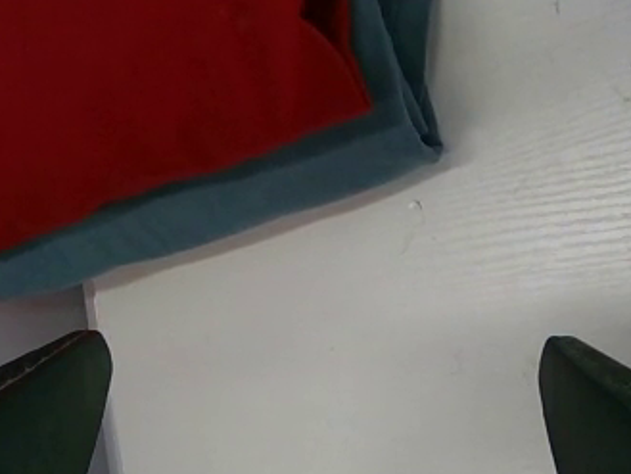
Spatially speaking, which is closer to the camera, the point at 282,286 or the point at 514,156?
the point at 514,156

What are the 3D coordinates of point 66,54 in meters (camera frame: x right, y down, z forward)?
(-0.090, -0.066, 0.277)

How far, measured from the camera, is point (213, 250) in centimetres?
36.1

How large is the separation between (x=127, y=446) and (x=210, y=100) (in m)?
0.22

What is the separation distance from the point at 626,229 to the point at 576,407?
150mm

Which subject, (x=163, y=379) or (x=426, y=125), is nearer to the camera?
(x=426, y=125)

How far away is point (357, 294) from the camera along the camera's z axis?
1.042 feet

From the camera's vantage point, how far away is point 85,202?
0.30 meters

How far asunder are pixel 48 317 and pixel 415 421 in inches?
9.36

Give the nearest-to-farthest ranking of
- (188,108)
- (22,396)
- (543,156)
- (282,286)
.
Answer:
(22,396)
(188,108)
(543,156)
(282,286)

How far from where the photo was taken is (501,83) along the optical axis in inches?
11.12

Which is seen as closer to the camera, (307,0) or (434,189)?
(307,0)

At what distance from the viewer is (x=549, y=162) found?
0.894ft

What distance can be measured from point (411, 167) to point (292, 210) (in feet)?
0.17

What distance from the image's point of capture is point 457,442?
293mm

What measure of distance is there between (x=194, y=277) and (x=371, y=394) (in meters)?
0.11

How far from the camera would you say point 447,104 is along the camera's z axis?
294 mm

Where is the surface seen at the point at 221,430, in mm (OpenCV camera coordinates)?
(-45, 93, 360)

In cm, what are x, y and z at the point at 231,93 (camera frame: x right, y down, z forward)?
(-2.7, -4.6, 24.4)

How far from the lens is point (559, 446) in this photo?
136mm

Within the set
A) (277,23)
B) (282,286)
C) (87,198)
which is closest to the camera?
(277,23)

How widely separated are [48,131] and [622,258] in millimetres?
214

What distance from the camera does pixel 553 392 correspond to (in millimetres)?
138
